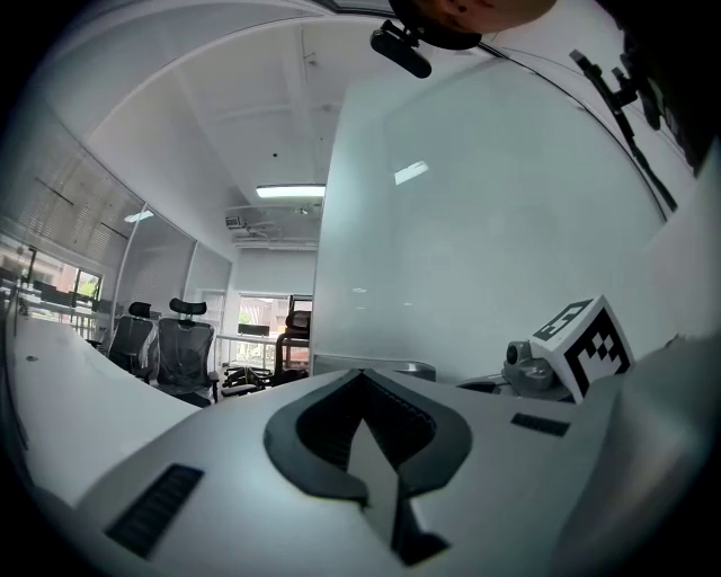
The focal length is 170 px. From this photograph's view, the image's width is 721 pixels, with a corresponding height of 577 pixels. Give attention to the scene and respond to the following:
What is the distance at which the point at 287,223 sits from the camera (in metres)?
3.801

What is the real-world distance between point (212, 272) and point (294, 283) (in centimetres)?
178.4

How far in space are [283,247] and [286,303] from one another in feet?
4.212

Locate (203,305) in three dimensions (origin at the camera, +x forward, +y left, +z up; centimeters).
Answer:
(128.2, 147.8, -17.4)

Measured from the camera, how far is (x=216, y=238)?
2.838m

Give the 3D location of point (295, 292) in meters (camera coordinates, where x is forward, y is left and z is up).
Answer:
(3.707, 1.422, -0.106)

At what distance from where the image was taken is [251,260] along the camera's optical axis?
3710 millimetres

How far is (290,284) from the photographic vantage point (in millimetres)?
3725

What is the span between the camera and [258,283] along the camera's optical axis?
365.6 centimetres

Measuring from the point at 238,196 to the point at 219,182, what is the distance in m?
0.574

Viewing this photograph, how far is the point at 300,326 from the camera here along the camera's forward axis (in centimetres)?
129.7

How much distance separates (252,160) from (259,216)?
62.99 inches

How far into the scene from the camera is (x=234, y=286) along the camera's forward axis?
3.521m

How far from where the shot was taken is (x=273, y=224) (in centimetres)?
346.8

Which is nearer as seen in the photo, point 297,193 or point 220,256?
point 297,193
